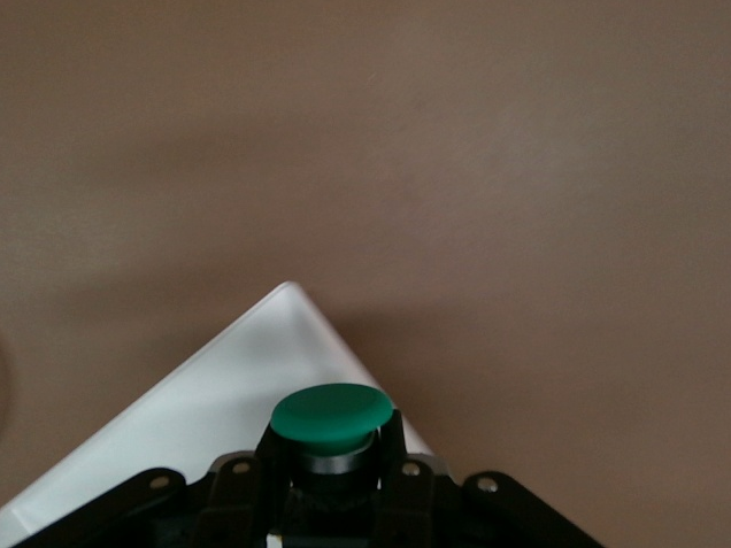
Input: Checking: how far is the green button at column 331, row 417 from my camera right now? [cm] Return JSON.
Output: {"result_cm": 13.3}
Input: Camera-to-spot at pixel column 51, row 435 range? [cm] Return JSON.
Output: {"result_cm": 37.2}
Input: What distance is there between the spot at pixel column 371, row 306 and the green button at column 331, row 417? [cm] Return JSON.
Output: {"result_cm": 21.5}
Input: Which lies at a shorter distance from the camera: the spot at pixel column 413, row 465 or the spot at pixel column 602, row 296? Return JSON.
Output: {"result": "spot at pixel column 413, row 465"}
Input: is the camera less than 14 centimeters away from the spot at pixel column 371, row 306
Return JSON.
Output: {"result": false}
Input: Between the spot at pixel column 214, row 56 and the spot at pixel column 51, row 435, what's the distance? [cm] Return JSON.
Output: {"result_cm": 33.9}
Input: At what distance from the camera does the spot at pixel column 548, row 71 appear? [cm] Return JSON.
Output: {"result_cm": 32.7}
